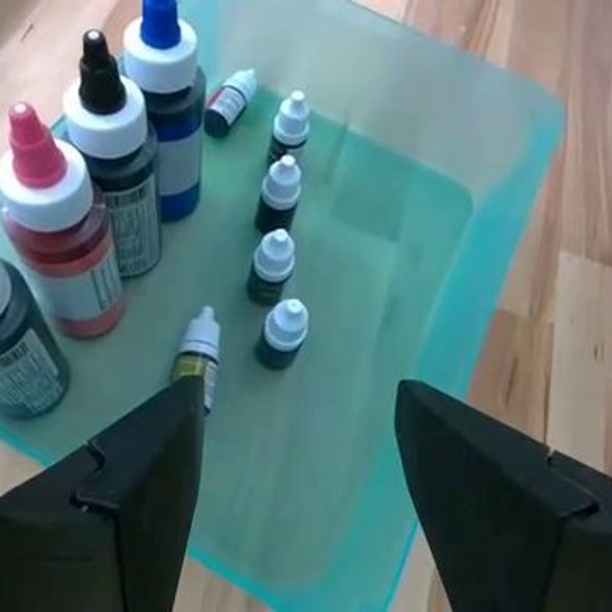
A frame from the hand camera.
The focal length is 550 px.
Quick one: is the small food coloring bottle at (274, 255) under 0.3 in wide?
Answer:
no
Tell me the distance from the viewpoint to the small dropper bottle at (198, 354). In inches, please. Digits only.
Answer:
9.3
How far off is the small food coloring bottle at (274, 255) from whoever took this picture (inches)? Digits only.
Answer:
9.3
